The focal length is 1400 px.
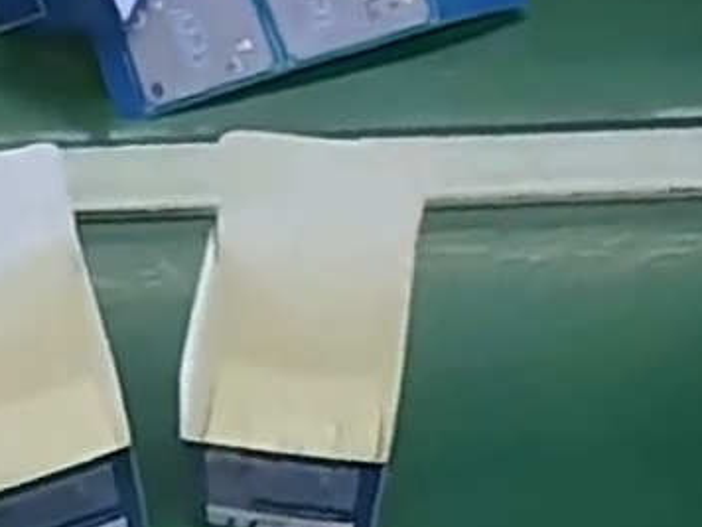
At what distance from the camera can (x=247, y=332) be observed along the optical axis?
662mm

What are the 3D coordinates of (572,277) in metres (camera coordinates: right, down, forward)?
(0.110, 0.006, 0.700)

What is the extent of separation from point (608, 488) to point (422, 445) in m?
0.093

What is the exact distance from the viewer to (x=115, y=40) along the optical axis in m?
0.723

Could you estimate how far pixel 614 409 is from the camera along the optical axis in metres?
0.697

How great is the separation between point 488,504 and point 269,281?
6.26 inches

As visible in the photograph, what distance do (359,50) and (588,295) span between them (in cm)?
17.6

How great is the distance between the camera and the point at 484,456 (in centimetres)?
70.7

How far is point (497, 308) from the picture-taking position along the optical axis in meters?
0.704

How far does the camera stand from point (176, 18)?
0.744m

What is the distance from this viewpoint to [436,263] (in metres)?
0.704

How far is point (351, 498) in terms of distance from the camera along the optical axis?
57.7 centimetres

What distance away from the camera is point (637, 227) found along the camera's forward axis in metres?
0.708

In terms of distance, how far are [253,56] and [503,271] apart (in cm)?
17.4

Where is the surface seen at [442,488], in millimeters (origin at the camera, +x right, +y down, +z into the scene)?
(45, 112, 709)

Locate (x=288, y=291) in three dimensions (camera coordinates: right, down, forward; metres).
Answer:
(-0.030, 0.013, 0.670)

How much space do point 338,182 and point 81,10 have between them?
16.3cm

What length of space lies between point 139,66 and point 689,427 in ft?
1.099
